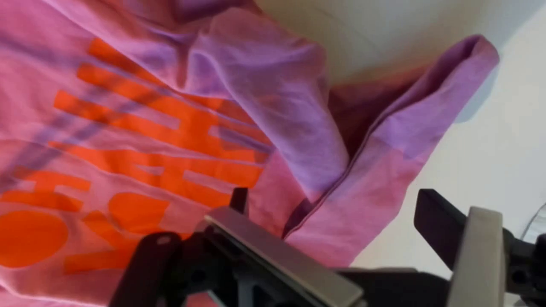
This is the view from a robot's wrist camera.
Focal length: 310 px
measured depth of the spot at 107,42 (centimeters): 14.7
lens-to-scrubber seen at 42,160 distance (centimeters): Not found.
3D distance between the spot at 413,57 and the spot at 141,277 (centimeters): 18.7
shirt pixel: 281,98
